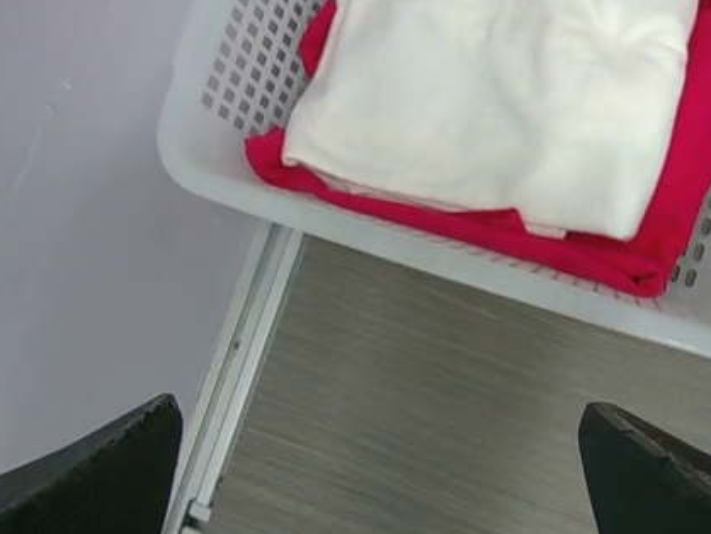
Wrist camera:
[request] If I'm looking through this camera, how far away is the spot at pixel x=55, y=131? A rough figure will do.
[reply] 328 mm
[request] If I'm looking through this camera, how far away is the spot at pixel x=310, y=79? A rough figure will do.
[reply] 456 mm
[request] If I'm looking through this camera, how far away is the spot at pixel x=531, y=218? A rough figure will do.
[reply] 366 mm
